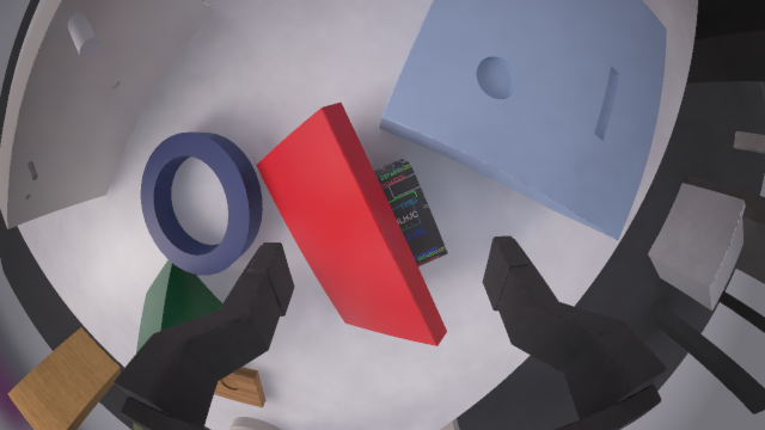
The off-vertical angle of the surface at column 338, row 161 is 48 degrees.
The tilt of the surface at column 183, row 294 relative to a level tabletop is 90 degrees.
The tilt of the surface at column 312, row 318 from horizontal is 0 degrees.
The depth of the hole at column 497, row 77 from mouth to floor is 0.5 cm.
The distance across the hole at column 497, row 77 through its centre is 2.0 cm.
